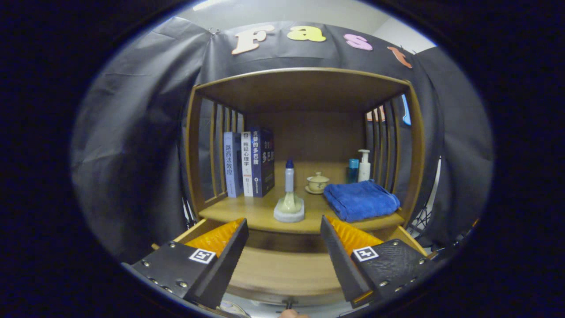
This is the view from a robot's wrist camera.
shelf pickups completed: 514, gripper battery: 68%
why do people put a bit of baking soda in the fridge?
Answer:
it helps soak up bad smells.
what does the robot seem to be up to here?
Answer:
tidying items on a shelf
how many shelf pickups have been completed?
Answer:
514 shelf pickups have been completed.
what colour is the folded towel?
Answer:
blue
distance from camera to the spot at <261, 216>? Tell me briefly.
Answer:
34.2 cm or so.
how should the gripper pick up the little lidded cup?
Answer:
gently, keeping it level so the lid stays on
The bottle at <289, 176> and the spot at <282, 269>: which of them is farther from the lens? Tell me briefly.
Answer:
The farther one is the bottle.
